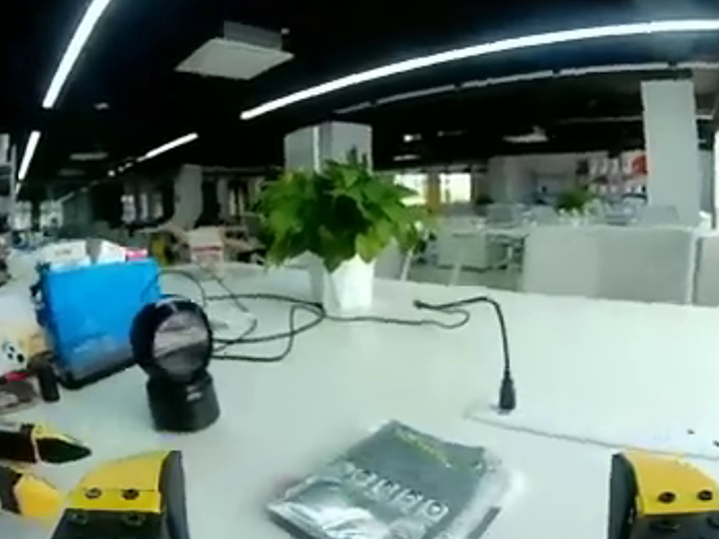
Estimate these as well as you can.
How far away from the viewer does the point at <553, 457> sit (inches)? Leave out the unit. 12.9
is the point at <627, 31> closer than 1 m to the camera No
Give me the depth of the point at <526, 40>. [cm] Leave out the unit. 338.6
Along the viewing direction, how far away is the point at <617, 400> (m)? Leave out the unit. 0.406
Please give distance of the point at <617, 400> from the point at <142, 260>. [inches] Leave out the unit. 29.6
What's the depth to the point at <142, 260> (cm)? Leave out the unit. 71.0
